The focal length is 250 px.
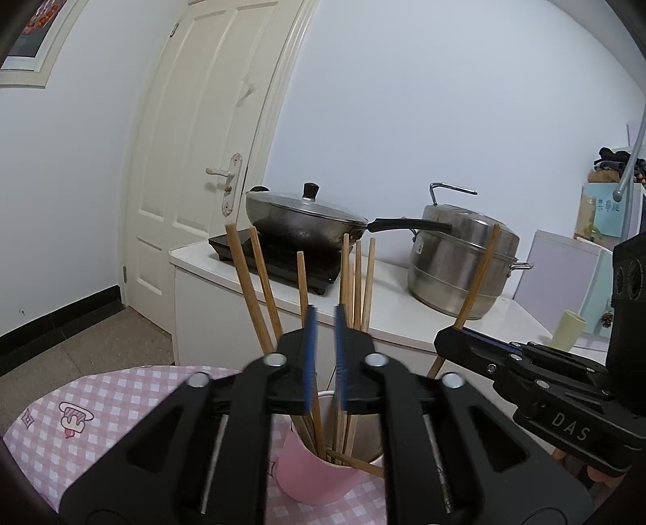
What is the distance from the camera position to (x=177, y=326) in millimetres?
493

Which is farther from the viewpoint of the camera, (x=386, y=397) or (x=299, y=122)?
(x=299, y=122)

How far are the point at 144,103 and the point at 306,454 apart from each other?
5.321ft

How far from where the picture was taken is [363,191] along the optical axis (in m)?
0.836

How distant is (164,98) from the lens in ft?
3.046

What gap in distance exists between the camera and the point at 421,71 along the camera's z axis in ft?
2.298

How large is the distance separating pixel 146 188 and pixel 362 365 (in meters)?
1.405

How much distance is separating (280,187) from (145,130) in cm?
92.1

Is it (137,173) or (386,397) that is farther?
(137,173)

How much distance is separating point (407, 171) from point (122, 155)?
1498 millimetres

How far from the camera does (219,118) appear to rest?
34.96 inches

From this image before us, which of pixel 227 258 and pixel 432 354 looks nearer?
pixel 432 354

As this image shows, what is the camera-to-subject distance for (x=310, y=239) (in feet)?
1.752

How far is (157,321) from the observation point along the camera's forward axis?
3.944 feet

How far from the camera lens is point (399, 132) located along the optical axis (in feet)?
2.530

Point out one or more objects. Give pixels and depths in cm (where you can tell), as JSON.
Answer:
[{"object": "white door", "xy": [194, 161], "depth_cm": 95.1}, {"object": "pale cup", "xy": [567, 335]}, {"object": "chopstick", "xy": [302, 282]}, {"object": "pink cup", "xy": [323, 473]}, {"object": "pink checked tablecloth", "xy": [101, 408]}]

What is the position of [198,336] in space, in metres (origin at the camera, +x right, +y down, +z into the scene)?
(-0.279, 0.193, 0.479)

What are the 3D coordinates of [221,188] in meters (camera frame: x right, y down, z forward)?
(-0.422, -0.248, 0.943)
